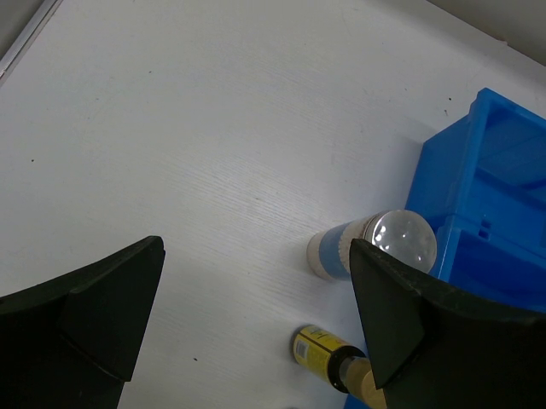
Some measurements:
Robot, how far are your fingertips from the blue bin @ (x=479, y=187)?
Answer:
The gap from the gripper tips to the blue bin @ (x=479, y=187) is around 17.1 inches.
